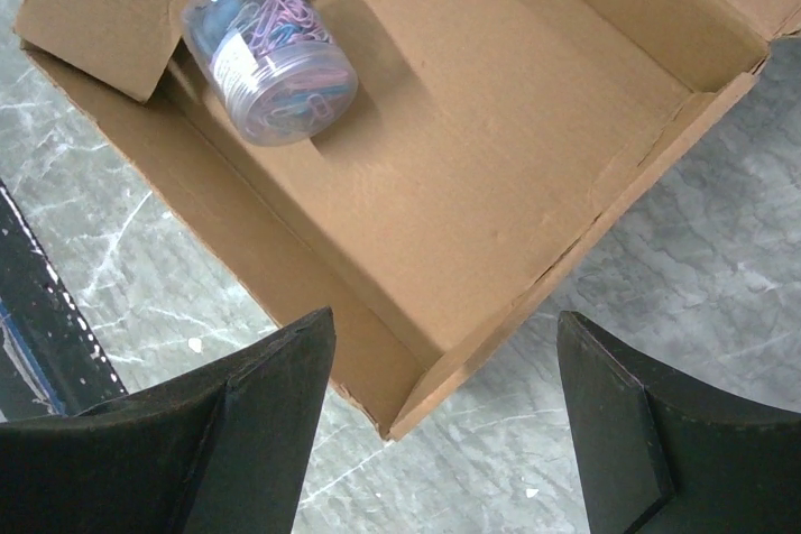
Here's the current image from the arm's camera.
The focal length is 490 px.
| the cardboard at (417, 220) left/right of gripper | left |
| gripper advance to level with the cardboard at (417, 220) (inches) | 3.6 |
